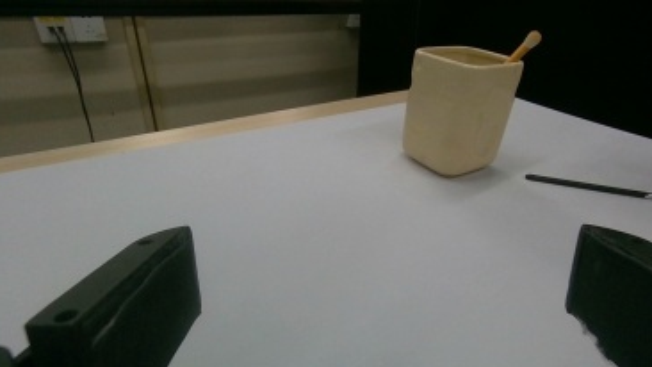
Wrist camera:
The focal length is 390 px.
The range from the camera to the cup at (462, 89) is 0.34m.
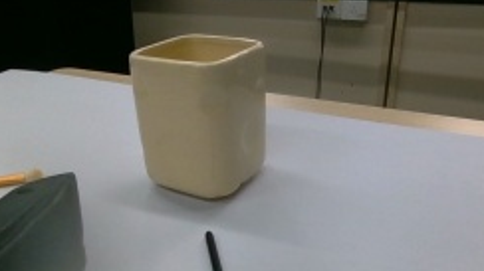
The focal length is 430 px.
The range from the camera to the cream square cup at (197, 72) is 0.28m.
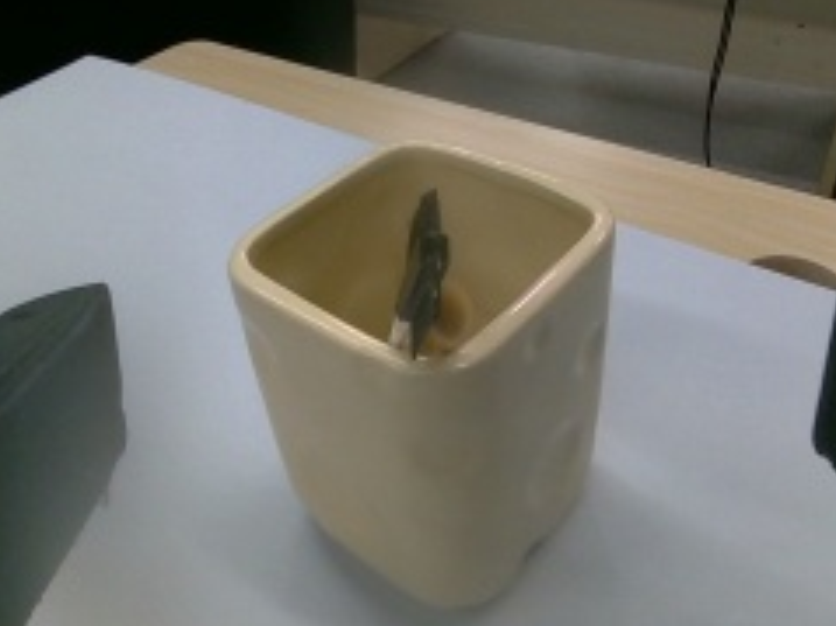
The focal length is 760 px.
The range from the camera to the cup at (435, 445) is 0.18m.
